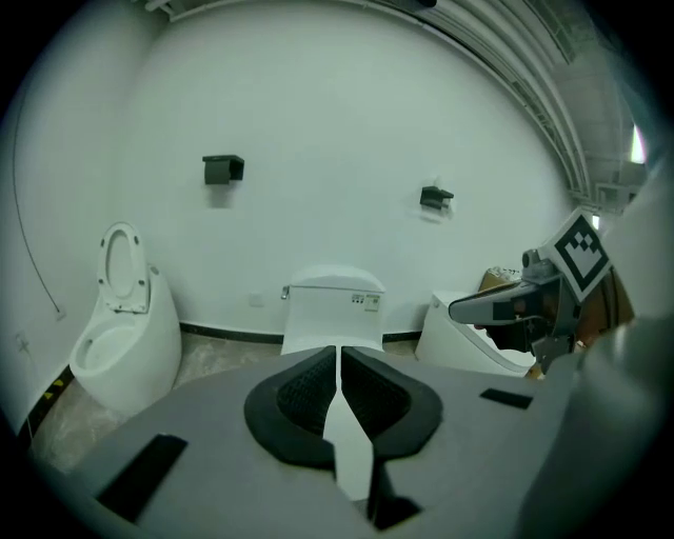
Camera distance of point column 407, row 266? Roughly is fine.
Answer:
~36 inches.
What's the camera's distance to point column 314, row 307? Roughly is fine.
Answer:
~22 inches.
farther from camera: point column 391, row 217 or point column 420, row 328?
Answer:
Point column 420, row 328.
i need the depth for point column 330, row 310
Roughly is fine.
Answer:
~23 inches.
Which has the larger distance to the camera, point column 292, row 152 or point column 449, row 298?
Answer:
Point column 449, row 298.
